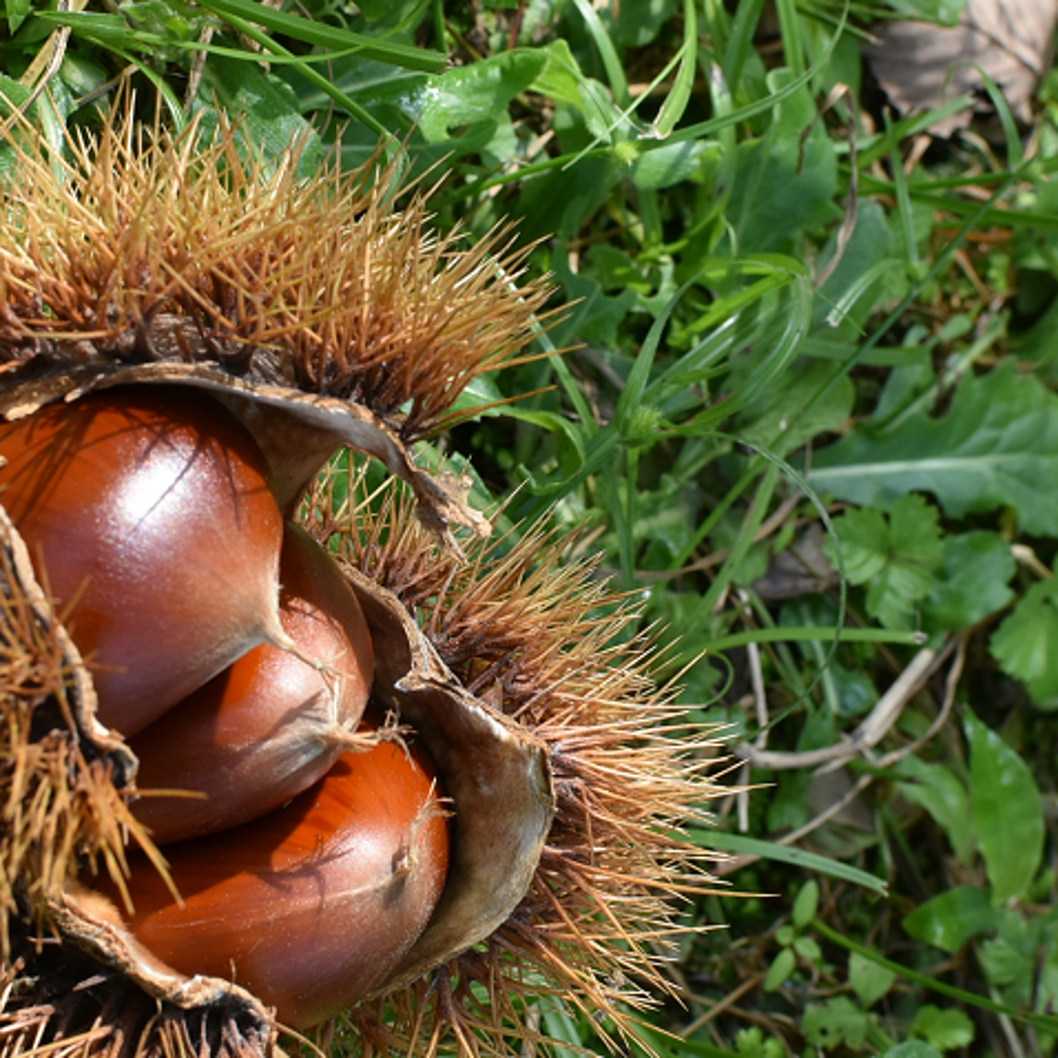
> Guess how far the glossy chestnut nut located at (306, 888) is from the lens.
17.0 cm
